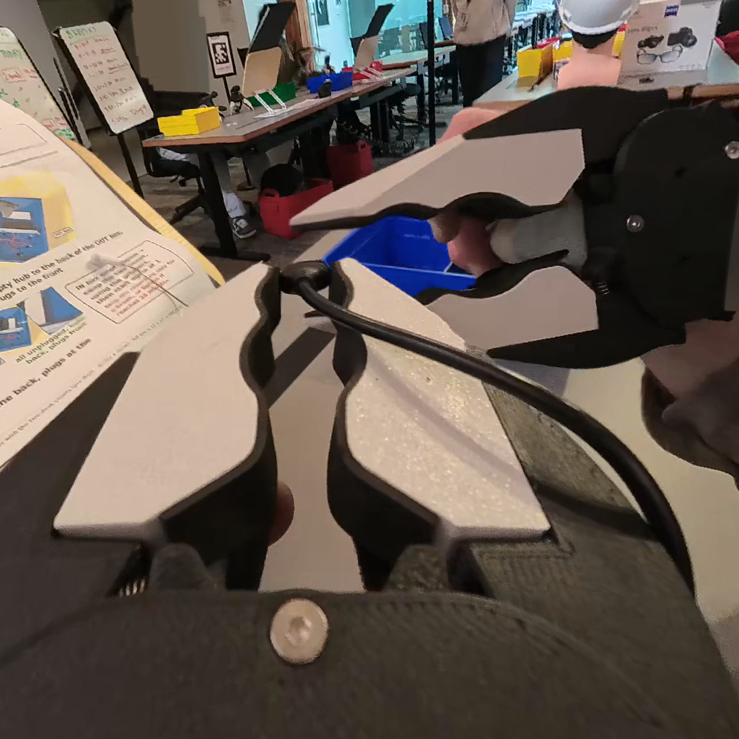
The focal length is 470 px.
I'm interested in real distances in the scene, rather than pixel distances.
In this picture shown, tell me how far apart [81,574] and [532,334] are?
15.2 centimetres

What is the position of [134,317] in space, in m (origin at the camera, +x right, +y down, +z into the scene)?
(-0.168, -0.038, 0.308)

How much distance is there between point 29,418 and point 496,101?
181.9 centimetres

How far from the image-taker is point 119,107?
134.4 centimetres

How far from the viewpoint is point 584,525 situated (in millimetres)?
71

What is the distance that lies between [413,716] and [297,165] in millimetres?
3933

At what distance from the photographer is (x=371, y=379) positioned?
8.8cm

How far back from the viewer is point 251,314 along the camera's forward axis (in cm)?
10.0

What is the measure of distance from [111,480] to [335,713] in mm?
42

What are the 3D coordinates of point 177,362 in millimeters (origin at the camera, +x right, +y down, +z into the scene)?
(-38, -2, 86)

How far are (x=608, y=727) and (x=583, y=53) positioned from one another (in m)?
1.967

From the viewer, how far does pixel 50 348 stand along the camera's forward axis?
0.895 feet

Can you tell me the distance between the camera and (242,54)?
3.344m

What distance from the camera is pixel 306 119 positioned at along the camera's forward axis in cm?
263.2

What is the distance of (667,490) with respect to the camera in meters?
0.419

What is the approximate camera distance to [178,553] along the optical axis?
0.196 feet

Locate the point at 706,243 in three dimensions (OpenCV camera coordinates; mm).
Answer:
(113, -46, 175)
